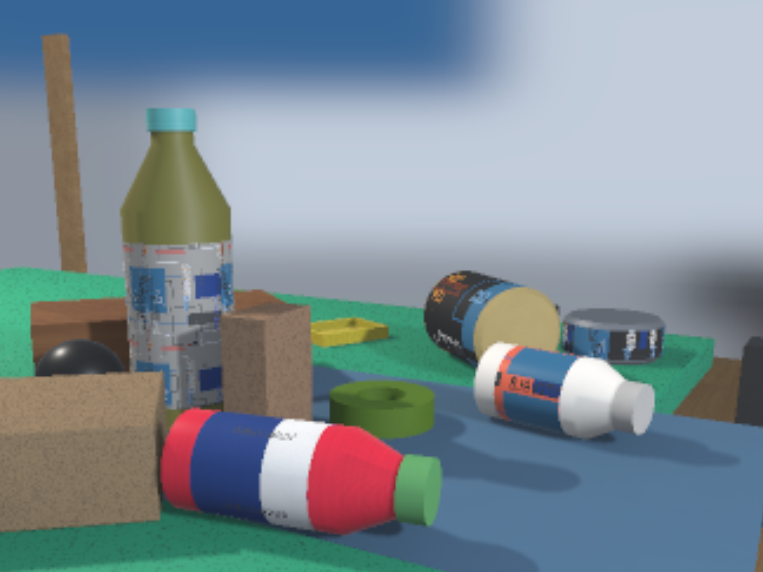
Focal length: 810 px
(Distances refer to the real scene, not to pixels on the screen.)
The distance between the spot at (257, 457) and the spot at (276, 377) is 11.3cm.
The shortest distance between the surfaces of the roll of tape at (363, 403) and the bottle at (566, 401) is 2.6cm.
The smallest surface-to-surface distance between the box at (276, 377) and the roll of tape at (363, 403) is 1.5cm.
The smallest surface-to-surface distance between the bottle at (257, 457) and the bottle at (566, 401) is 14.3cm.
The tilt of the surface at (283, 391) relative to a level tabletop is 90 deg.
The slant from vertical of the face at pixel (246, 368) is 0 deg.
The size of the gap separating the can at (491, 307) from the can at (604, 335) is 4.5cm.
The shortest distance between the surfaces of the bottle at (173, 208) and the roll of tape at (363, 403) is 6.3cm.
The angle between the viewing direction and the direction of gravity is 82 deg.
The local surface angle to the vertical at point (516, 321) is 0 deg.
